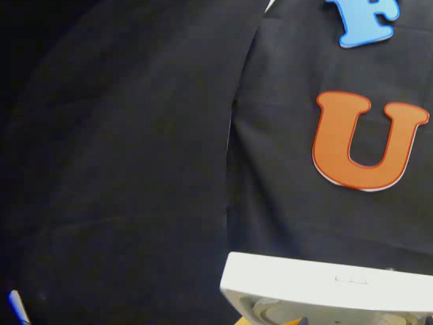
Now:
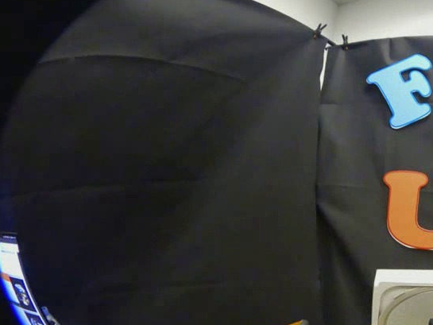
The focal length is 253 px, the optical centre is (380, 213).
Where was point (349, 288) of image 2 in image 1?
[262, 228]
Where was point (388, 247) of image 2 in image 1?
[310, 180]
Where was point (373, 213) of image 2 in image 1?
[297, 137]
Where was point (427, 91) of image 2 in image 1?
[394, 15]
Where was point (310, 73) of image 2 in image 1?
out of view
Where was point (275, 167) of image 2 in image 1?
[191, 81]
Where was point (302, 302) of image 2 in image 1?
[204, 242]
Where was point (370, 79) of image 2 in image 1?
out of view
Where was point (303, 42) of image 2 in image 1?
out of view
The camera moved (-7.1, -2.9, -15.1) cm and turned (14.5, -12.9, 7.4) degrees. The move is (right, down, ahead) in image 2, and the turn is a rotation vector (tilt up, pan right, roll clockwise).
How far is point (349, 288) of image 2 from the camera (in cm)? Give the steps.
Match in image 1: (262, 228)
Lens distortion: too large to triangulate
Depth by eye ≈ 93.1 cm
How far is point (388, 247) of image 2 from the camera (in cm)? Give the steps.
Match in image 1: (310, 180)
Lens distortion: too large to triangulate
Depth by eye ≈ 89.5 cm
